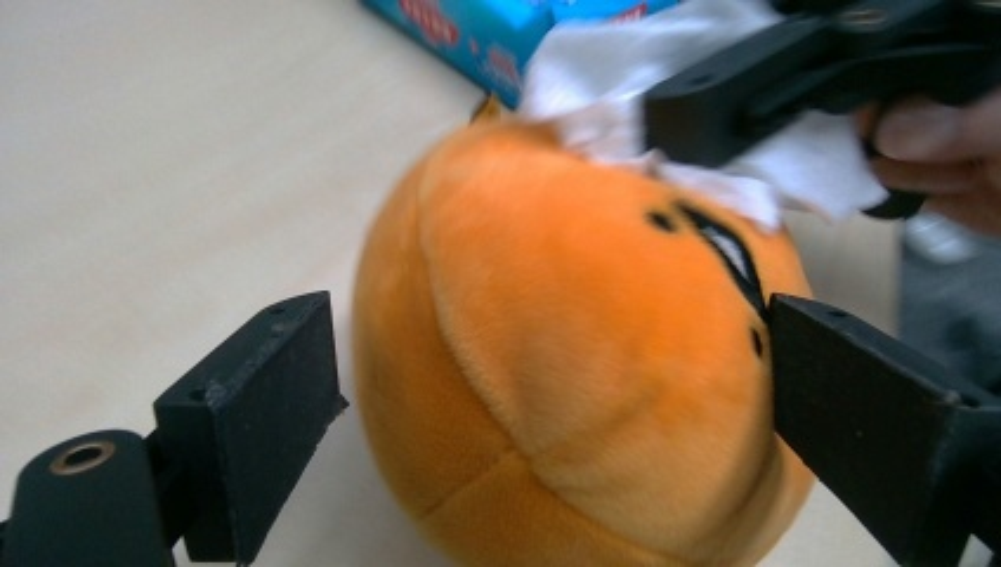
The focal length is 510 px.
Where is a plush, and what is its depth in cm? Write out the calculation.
Position in the image: (555, 355)
Opposite edges: (355, 339), (766, 339)
Size in pixels = 766 - 355 = 411 px
Actual size: about 7.0 cm
Distance = focal length * actual size / size in pixels = 510 * 7.0 / 411 = 8.7 cm
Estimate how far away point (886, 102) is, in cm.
12.4
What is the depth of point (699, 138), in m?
0.103
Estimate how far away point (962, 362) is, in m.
1.066
